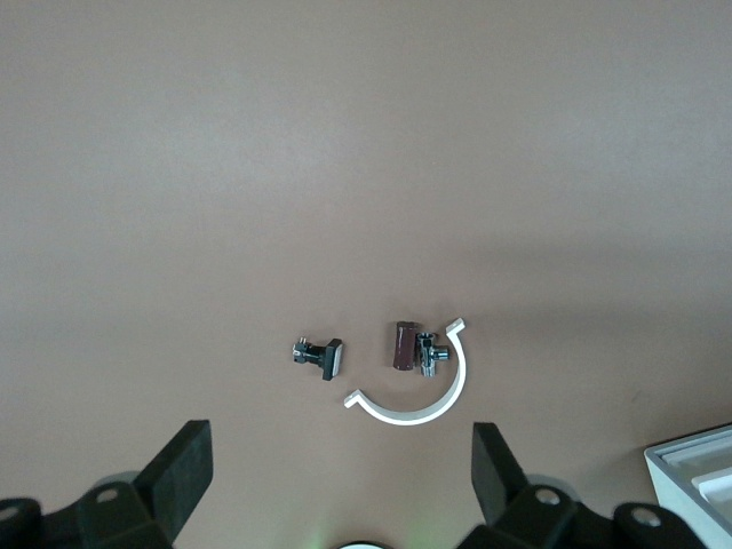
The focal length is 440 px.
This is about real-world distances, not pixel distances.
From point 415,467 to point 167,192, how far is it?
0.52 meters

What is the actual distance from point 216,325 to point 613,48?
0.62 meters

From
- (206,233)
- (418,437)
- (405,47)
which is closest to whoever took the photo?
(405,47)

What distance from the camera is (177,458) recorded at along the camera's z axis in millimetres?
125

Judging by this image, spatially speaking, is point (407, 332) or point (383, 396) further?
point (383, 396)

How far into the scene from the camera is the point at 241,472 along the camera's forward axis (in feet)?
2.17

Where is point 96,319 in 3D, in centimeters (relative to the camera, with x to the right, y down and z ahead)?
(-39.0, 5.7, 62.8)

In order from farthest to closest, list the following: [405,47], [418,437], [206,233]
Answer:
[418,437] → [206,233] → [405,47]

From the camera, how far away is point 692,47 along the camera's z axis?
52.7cm

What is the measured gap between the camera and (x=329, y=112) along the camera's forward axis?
56.0 cm

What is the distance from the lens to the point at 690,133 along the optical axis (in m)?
0.54

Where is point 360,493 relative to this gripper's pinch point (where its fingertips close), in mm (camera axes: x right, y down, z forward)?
(-3, 258, 495)

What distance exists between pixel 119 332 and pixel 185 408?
0.15m

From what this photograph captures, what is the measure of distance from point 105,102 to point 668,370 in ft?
2.73

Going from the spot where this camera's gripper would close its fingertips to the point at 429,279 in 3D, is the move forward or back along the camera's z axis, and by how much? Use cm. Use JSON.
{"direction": "forward", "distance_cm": 43.0}

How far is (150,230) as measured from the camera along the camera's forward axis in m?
0.60

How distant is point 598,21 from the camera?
0.53 metres

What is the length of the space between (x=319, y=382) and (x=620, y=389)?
419mm

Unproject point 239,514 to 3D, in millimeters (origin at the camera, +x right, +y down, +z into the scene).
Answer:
(-200, 361, 676)

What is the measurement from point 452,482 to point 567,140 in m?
0.50

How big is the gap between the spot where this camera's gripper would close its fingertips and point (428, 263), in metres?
0.44

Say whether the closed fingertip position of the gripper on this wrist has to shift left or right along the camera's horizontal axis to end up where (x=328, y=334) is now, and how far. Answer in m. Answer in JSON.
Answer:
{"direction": "left", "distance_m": 0.046}

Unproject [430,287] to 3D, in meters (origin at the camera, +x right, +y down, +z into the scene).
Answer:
(0.082, 0.011, 0.597)

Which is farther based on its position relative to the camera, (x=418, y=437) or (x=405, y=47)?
(x=418, y=437)

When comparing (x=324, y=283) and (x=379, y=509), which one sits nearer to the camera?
(x=324, y=283)

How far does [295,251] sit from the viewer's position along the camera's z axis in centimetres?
59.6

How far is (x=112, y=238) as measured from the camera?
60.5 centimetres
